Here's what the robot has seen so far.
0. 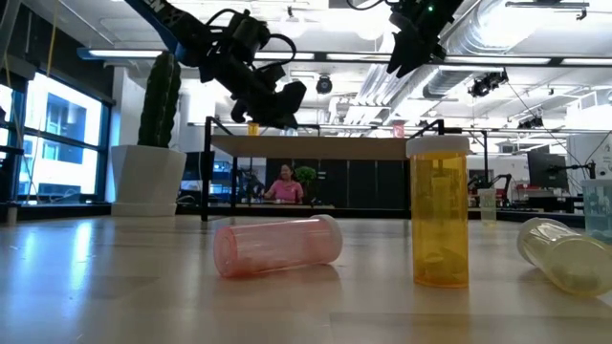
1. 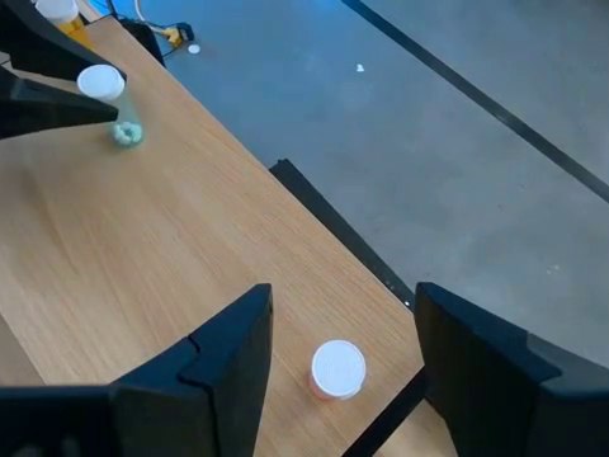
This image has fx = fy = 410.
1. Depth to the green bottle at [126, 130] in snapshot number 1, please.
30.1cm
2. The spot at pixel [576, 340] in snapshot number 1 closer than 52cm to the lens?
no
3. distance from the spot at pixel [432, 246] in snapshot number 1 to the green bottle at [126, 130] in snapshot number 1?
122.9cm
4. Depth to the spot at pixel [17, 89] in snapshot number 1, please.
22.7cm
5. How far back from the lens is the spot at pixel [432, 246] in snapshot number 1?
138.6cm
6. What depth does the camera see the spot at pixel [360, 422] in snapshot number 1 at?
24.3cm
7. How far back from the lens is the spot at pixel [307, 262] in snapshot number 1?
28.4cm
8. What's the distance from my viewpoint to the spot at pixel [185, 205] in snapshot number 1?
29.4cm
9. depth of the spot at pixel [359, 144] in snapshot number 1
155.5cm
